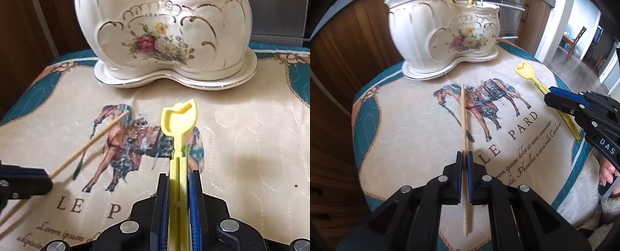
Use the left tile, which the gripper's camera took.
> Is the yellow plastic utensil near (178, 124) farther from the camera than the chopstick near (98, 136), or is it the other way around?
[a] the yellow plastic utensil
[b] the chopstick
b
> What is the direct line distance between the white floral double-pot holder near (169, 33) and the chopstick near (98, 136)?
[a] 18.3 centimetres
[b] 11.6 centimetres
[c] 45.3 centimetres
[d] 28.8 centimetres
b
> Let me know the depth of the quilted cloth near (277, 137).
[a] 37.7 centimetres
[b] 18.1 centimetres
b
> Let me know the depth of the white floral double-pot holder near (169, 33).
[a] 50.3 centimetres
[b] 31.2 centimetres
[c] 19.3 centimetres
c
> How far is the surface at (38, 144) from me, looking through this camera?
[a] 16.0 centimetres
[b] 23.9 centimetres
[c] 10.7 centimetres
b
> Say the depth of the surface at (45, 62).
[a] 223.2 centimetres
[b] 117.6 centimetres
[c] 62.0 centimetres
c
